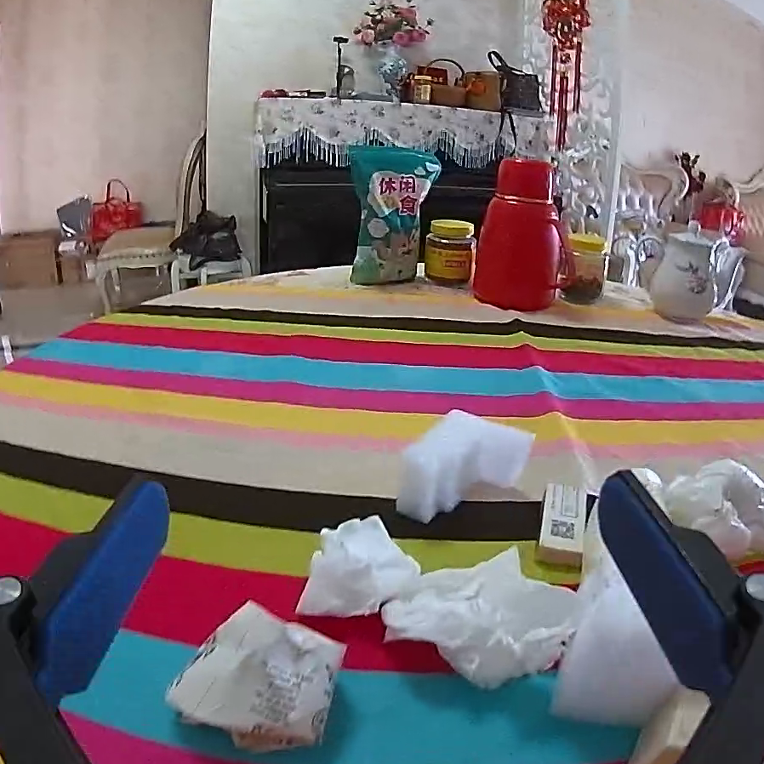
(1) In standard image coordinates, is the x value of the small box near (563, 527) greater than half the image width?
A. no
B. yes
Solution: B.
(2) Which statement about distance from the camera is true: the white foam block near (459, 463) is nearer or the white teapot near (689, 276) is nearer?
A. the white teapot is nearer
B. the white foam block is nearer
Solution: B.
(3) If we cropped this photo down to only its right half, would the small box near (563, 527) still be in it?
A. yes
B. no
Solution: A.
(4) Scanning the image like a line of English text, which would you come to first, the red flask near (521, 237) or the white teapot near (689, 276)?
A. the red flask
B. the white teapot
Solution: A.
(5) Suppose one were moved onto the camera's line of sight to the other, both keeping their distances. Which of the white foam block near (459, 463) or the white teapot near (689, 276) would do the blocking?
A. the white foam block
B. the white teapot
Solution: A.
